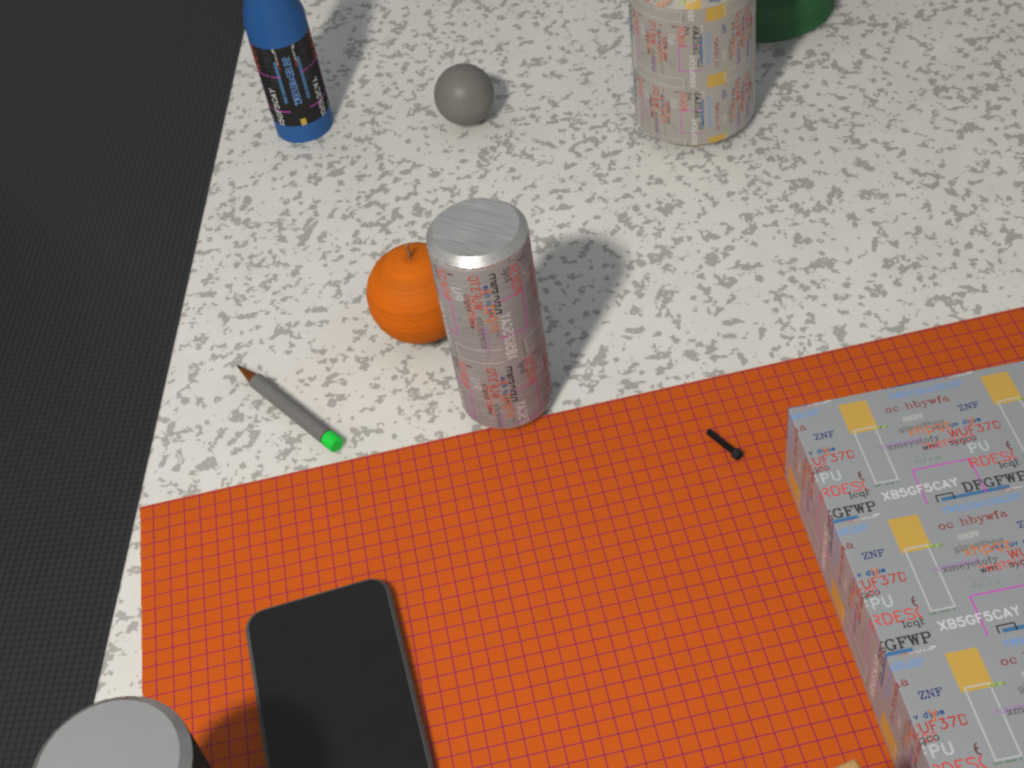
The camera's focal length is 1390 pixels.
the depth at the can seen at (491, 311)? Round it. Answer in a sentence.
The depth of the can seen at (491, 311) is 72 centimetres.
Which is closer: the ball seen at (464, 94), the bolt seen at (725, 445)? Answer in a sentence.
Weighing the ball seen at (464, 94) against the bolt seen at (725, 445) for camera distance, the nearer is the bolt.
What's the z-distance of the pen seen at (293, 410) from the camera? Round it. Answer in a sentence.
Relative to the camera, the pen seen at (293, 410) sits at a depth of 81 centimetres.
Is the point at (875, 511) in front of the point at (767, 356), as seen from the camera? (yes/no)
yes
